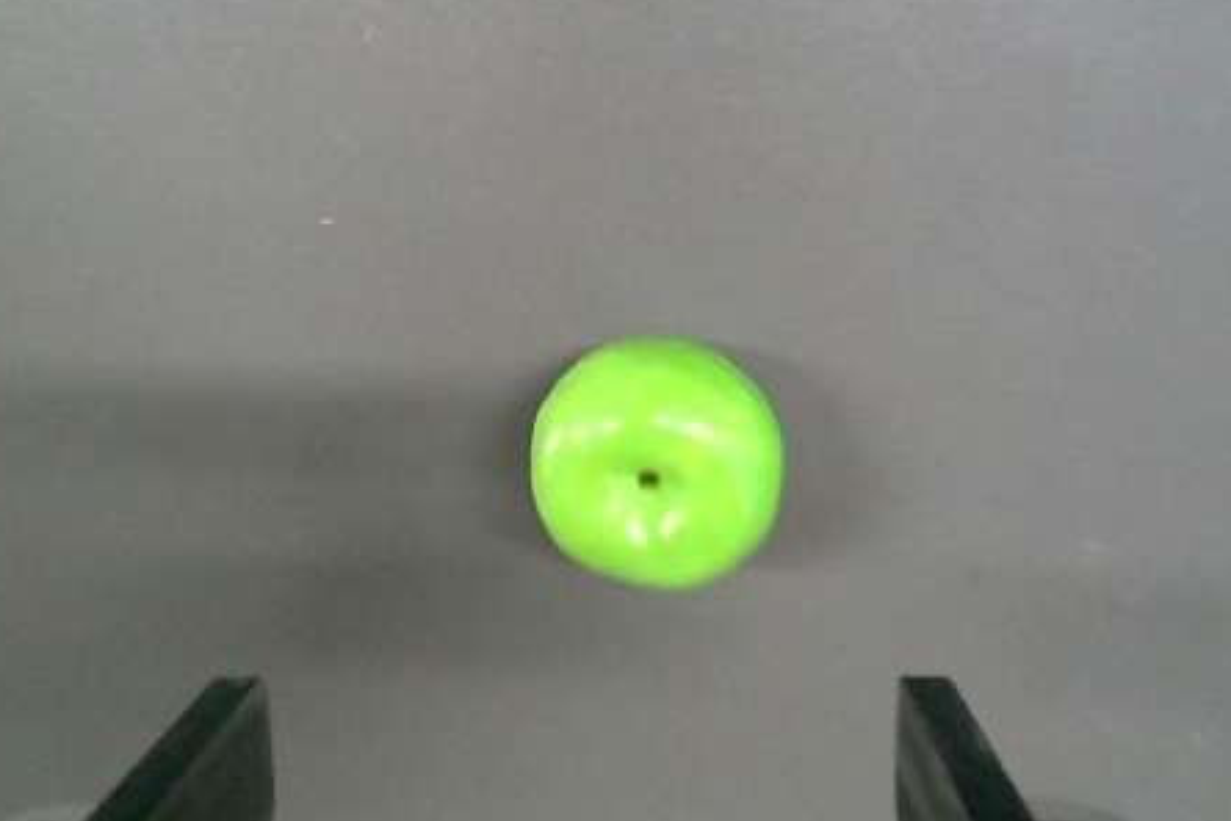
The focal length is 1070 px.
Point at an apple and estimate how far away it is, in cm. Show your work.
Position in the image: (659, 446)
Edge pixels: (532, 463), (781, 463)
Apparent span = 781 - 532 = 249 px
Physical span ~ 7.5 cm
Depth = focal length * physical span / apparent span = 1070 * 7.5 / 249 = 32.2 cm
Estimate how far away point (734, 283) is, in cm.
36.4
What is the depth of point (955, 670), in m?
0.387
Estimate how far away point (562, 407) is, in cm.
32.0
